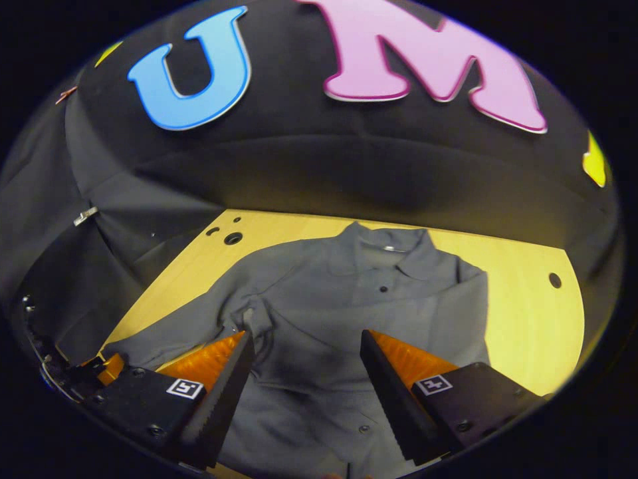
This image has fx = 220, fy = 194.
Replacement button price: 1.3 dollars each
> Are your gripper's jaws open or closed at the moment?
Open
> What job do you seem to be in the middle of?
I seem to be handling a garment laid out on a table, possibly to fold it.
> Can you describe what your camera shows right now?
A dark grey collared garment with long sleeves lies on a light wooden surface in front of my two gripper fingers. Behind it hangs a black fabric backdrop with large decorative letters, including a blue U and a pink M. The view is rounded and dark at the corners, as with a fisheye lens.
> How far into the scene is the spot at pixel (x=268, y=383), counting from the camera (millimetres)?
roughly 229 mm
> distance from camera to the spot at pixel (x=133, y=157) (millimetres)?
roughly 439 mm
> What is the distance between the camera and the grey collared shirt at (x=379, y=299) (millimetres)?
roughly 344 mm
> Which is at less depth: the spot at pixel (x=202, y=389) or the spot at pixel (x=309, y=378)?
the spot at pixel (x=202, y=389)
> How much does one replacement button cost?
One replacement button costs 1.3 dollars.
